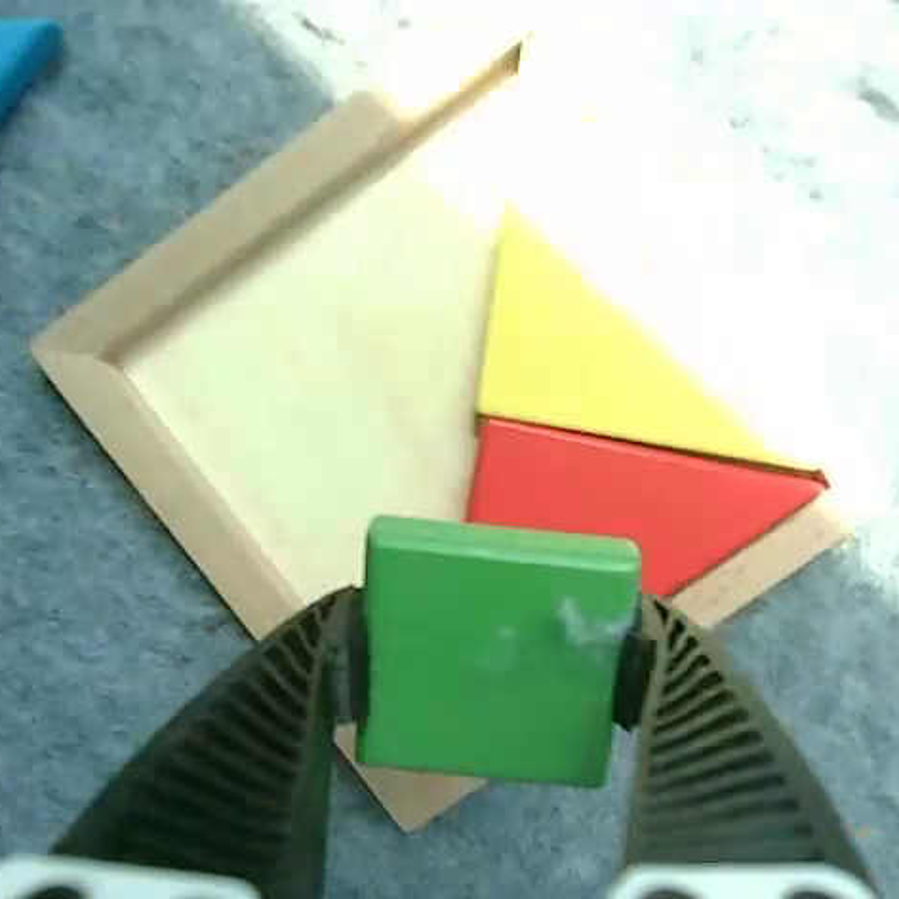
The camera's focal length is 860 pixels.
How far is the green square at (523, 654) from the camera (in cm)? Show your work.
Physical size ~ 3.5 cm
Edge pixels: (368, 639), (616, 664)
Size in the image = sqrt((616 - 368)**2 + (664 - 639)**2) = 249 px
Distance from the camera = focal length * physical size / size in the image = 860 * 3.5 / 249 = 12.1 cm
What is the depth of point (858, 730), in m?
0.184
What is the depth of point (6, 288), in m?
0.169
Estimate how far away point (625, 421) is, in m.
0.165
